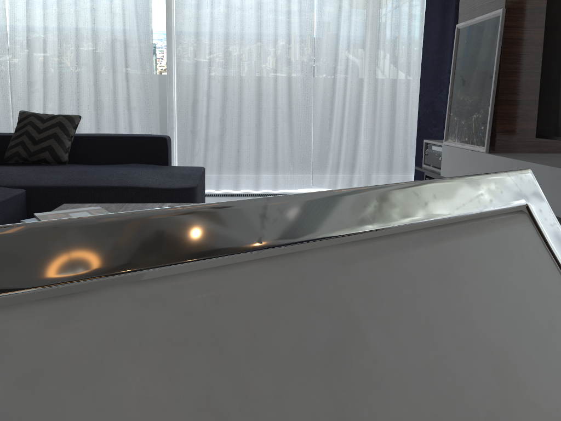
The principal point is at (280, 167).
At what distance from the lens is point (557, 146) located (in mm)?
2457

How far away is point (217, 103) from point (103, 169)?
1.31m

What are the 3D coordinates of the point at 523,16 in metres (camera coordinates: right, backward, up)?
(1.18, -2.35, 0.73)

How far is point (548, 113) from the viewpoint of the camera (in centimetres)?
224

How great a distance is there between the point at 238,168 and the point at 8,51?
2.01 m

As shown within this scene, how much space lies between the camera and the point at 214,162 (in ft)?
13.2

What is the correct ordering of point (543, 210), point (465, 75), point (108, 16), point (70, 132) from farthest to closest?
point (108, 16) → point (70, 132) → point (465, 75) → point (543, 210)

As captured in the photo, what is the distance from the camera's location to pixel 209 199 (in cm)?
370

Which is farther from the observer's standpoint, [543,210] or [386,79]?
[386,79]

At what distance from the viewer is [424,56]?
13.2 feet

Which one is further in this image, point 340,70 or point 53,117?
point 340,70

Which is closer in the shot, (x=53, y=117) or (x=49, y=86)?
(x=53, y=117)

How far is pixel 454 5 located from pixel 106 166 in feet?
9.81

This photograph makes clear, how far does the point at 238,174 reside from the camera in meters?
4.00

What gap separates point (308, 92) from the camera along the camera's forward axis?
398 cm

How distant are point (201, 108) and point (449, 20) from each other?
215 cm

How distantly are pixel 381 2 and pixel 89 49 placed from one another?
2.38 m

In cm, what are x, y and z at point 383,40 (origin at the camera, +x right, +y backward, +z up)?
(86, -403, 105)

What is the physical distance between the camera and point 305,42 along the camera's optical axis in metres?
3.94

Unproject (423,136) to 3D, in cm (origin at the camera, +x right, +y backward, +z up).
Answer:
(121, -412, 26)

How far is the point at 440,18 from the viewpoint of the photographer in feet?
13.1

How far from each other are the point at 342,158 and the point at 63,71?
235cm

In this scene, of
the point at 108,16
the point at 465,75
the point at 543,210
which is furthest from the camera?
the point at 108,16
